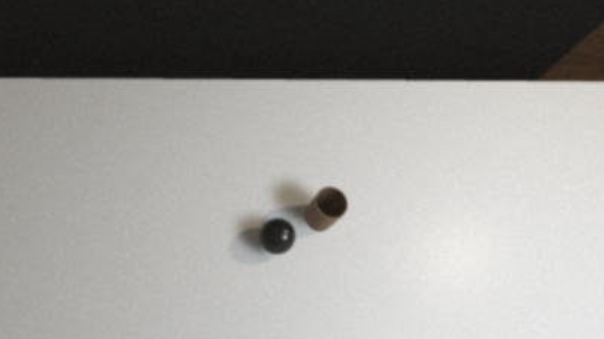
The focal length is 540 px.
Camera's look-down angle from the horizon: 61 deg
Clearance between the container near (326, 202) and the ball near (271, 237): 2.5cm
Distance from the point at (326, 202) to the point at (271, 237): 9.2cm
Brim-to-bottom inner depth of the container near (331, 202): 4.6cm
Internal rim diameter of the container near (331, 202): 3.5cm
